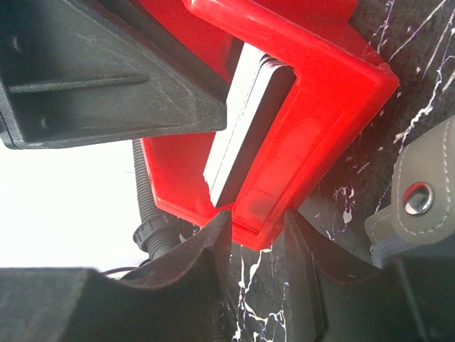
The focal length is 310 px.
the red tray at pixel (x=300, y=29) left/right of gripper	right
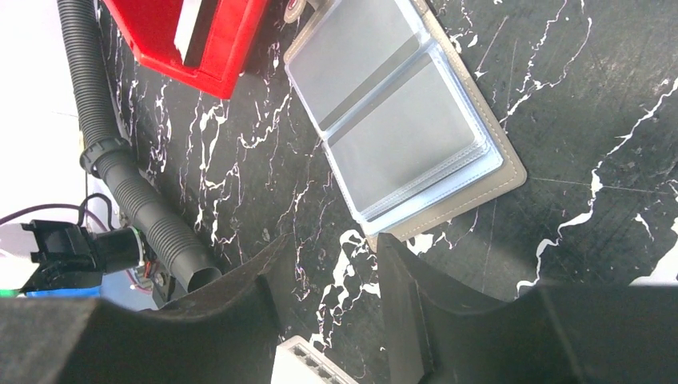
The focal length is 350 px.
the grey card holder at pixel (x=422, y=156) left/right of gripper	right
